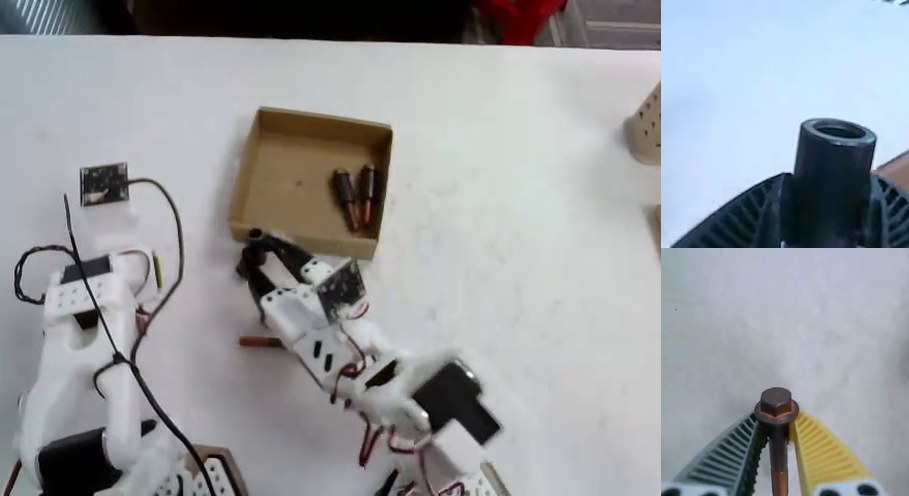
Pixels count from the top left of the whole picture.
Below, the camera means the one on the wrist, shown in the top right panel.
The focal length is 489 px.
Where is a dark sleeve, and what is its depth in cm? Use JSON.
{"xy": [835, 159], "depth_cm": 11.0}
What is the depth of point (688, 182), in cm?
26.3
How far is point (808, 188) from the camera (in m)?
0.11
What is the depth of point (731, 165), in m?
0.27
